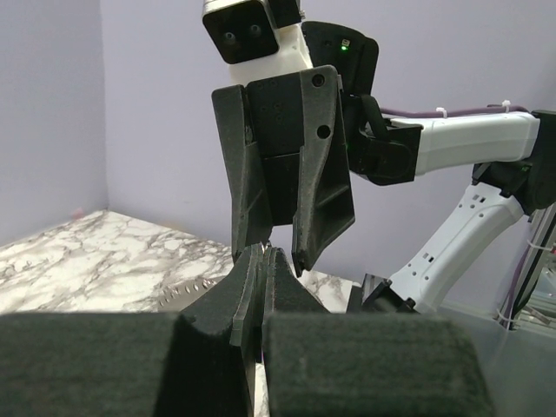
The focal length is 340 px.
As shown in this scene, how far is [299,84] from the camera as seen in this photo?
213 mm

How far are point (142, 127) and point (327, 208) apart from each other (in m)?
0.783

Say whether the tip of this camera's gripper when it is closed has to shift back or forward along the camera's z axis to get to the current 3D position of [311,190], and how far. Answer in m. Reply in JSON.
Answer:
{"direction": "forward", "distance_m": 0.031}

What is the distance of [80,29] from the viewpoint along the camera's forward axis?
0.759 m

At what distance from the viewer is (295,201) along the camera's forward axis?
0.782ft

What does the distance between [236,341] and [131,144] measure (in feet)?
3.072

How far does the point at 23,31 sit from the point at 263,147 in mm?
710

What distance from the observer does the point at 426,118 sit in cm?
37.0

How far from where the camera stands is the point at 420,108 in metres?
0.670

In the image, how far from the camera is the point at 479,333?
672 mm

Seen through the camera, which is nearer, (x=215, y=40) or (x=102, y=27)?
(x=215, y=40)

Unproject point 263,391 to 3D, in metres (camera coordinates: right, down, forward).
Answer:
(-0.003, 0.033, 0.063)

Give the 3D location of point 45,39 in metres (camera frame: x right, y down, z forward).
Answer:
(-0.484, -0.357, 0.693)

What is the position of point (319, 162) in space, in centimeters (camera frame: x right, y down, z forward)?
(2.1, -2.7, 18.8)

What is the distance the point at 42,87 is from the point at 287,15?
0.723 m

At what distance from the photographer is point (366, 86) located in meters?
0.307

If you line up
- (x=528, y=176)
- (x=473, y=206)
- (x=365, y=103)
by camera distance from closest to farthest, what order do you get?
(x=365, y=103)
(x=528, y=176)
(x=473, y=206)

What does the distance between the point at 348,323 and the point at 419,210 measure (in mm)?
764

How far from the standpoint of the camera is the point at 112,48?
823mm

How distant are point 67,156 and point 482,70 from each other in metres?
0.915

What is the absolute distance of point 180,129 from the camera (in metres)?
0.839

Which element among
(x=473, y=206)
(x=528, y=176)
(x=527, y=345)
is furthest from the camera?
(x=527, y=345)

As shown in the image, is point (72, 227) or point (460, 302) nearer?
point (460, 302)

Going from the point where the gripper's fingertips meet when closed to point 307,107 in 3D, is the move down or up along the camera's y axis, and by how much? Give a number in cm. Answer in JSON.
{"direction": "up", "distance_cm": 8.2}

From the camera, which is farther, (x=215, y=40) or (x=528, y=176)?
(x=528, y=176)

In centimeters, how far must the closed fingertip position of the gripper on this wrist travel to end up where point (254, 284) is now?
4.4

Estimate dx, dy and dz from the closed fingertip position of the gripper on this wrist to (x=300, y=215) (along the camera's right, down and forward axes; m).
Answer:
(0.016, -0.017, 0.023)
